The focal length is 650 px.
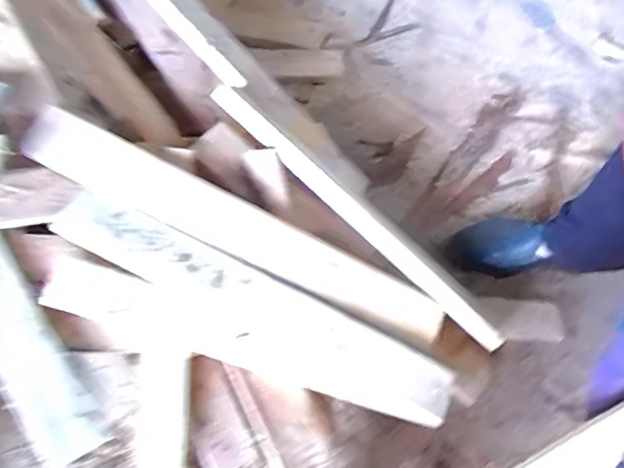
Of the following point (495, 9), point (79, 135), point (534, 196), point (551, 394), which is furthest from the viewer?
point (495, 9)

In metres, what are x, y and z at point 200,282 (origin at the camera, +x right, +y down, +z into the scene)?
(-0.131, 0.057, 0.759)

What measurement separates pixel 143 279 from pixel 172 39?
40.9 cm

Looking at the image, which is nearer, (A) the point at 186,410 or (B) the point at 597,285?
(A) the point at 186,410

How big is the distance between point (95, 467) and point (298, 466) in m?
0.27

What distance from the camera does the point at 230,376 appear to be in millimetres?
773

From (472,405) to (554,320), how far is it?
179 mm

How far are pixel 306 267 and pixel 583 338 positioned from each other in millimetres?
438

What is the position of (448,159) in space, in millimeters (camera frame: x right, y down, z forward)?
(236, -129, 1115)

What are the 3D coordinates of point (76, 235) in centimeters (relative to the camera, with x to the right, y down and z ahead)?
(-27.5, 0.2, 75.4)

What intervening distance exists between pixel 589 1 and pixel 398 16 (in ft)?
1.36

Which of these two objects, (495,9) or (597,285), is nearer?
(597,285)

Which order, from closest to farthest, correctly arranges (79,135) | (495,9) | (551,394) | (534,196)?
(79,135) → (551,394) → (534,196) → (495,9)

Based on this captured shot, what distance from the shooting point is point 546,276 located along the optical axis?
0.98 meters

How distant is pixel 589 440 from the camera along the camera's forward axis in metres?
0.40

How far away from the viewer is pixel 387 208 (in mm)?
1020

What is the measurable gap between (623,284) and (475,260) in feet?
0.71

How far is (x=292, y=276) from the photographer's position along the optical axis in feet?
2.53

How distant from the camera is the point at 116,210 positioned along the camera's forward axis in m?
0.76

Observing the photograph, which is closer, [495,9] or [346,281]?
[346,281]

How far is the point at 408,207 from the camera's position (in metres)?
1.02

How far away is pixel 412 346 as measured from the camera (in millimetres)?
797

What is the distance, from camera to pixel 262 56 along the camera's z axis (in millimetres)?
1183
